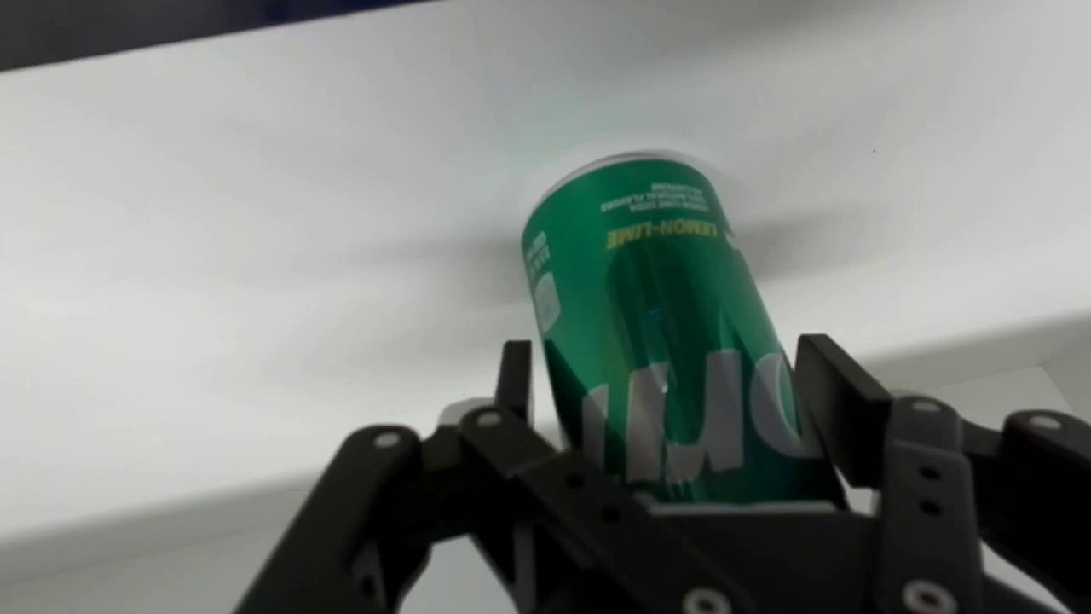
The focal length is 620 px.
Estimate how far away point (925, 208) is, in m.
0.21
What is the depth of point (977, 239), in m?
0.24
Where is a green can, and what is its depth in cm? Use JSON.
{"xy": [657, 298], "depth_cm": 13.9}
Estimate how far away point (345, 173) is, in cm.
14.9
